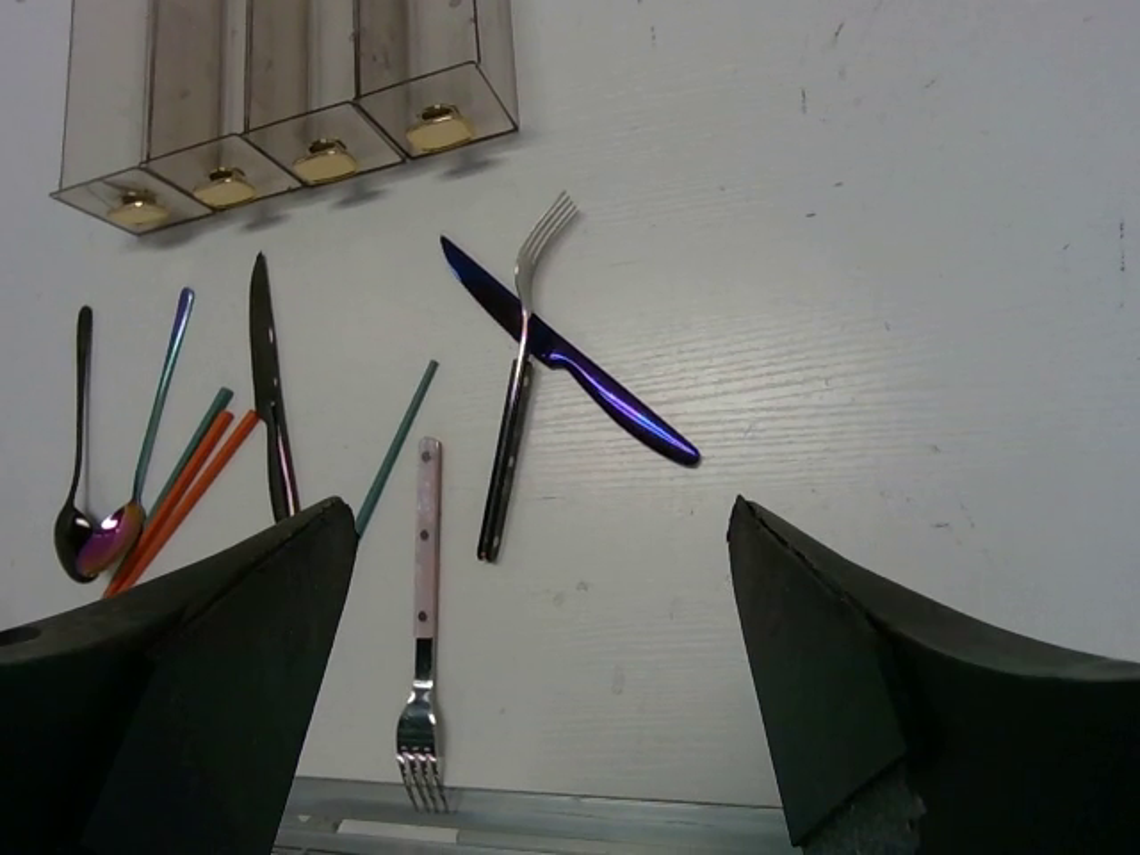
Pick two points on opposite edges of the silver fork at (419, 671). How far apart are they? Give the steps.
Physical size ≈ 16.7 cm
Edge pixels: (416, 512), (422, 811)
Size in the image = √((422 − 416)² + (811 − 512)²) = 299 px
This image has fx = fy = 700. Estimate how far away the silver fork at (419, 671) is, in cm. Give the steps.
Depth = focal length × physical size ÷ size in the image = 700 × 16.7 ÷ 299 = 39.1 cm
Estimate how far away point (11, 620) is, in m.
0.503
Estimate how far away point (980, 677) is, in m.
0.061
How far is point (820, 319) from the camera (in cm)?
36.2
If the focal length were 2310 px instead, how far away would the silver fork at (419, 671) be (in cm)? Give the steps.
Depth = focal length × physical size ÷ size in the image = 2310 × 16.7 ÷ 299 = 129.0 cm
